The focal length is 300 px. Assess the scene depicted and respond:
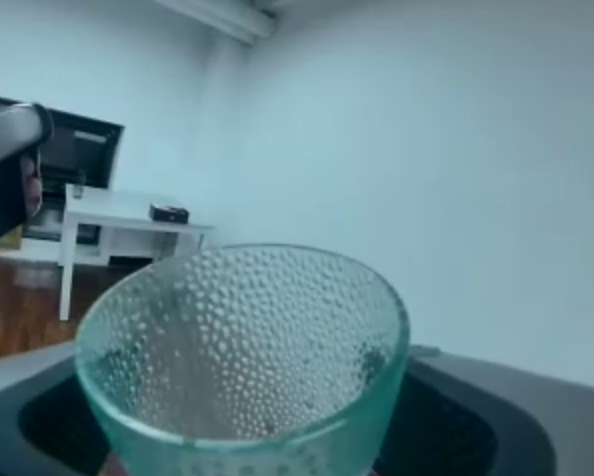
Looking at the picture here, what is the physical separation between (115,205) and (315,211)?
122.0 centimetres

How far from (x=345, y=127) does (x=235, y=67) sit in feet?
4.272

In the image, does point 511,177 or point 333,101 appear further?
point 333,101

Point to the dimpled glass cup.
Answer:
(243, 341)

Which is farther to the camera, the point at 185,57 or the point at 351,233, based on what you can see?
the point at 185,57

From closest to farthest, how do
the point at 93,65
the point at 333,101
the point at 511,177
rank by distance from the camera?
1. the point at 511,177
2. the point at 333,101
3. the point at 93,65

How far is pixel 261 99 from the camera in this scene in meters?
1.912

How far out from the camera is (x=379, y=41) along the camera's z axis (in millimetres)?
1237

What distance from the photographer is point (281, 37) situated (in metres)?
1.771

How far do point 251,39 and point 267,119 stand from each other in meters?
0.752

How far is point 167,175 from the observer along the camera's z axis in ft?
7.805

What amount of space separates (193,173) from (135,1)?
1.497 meters

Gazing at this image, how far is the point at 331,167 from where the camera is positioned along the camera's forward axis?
4.794 feet

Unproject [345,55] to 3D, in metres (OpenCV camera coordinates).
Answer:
(0.269, -0.912, 1.386)

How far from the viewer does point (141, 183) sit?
2.276 metres

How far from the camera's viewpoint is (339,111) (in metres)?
1.422

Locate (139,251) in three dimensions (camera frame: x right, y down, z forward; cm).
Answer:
(-139.9, 14.2, 249.4)

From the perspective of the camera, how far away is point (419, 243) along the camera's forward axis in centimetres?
113.3
